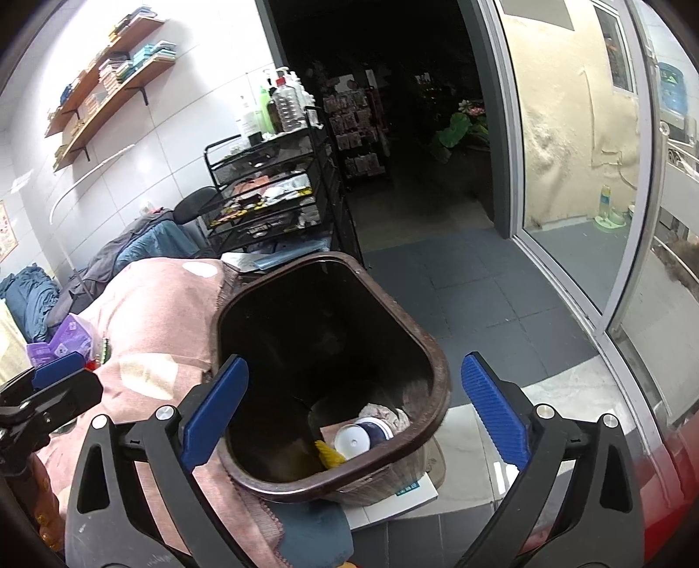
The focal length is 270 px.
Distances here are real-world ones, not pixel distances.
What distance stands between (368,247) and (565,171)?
1354 mm

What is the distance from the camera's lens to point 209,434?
6.9 centimetres

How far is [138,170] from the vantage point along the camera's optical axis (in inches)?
42.87

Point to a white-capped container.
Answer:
(355, 439)

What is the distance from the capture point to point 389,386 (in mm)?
457

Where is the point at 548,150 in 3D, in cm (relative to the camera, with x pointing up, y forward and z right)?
(69.9, 102.3, 102.4)

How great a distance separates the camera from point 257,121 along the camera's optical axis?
74.7 centimetres

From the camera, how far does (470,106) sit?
175.7 centimetres

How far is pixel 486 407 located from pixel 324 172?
76.4 centimetres

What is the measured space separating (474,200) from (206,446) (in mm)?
2239

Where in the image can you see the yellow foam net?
[330,455]

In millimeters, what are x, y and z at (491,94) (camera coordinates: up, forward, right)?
(925, 957, 672)

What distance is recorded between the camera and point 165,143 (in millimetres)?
1030

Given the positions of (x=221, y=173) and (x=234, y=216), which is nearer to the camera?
(x=234, y=216)

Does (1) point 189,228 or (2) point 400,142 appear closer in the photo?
(1) point 189,228

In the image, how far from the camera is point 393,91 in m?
2.677

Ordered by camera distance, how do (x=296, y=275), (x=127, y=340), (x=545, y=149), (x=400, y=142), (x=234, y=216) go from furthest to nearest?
(x=400, y=142)
(x=545, y=149)
(x=234, y=216)
(x=296, y=275)
(x=127, y=340)

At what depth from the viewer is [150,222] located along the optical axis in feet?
3.310

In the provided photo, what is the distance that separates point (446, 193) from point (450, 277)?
122.0cm
